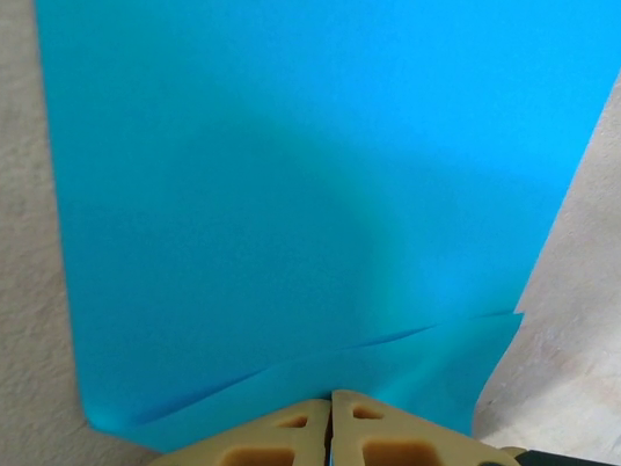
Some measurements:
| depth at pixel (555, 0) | 0.076 metres |
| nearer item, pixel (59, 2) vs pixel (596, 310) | pixel (59, 2) |
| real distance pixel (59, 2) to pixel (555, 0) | 0.075 metres |
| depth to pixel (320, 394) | 0.088 metres |
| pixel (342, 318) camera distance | 0.082 metres |
